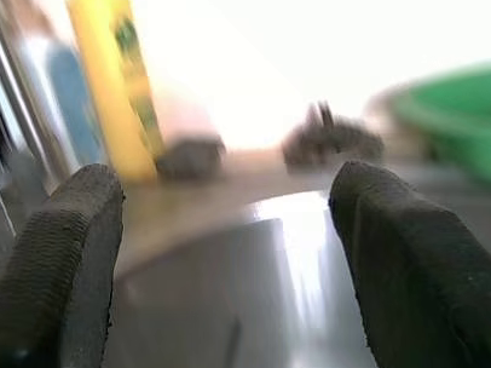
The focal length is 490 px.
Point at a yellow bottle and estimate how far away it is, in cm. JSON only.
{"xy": [98, 1], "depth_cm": 37.9}
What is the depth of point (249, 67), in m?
0.413
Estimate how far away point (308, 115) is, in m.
0.416
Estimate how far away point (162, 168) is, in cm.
42.0
